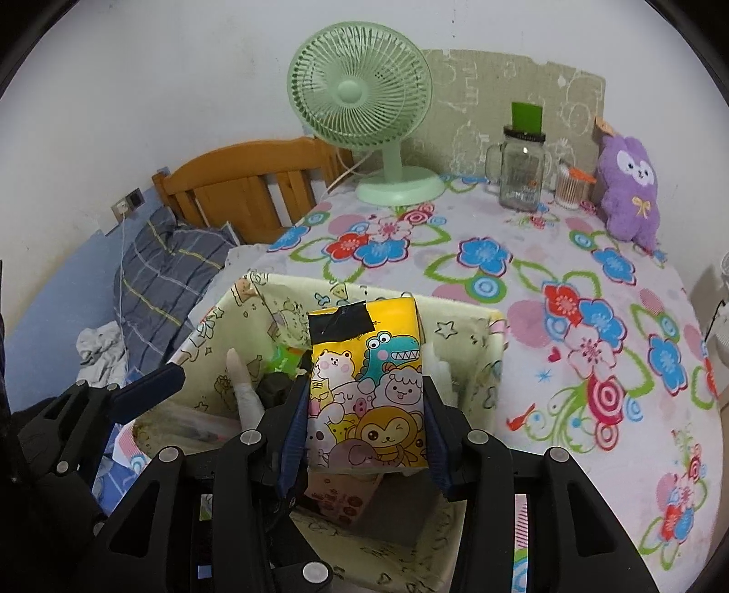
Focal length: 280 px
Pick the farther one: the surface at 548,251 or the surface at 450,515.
the surface at 548,251
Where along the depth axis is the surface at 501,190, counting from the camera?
The camera is 41.2 centimetres from the surface at 501,190.
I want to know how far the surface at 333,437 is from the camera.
That's 9.5 centimetres.
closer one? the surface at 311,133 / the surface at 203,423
The surface at 203,423 is nearer.
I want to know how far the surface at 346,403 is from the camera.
About 10.2 centimetres.
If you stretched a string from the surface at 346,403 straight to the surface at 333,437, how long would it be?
Roughly 1.5 centimetres.
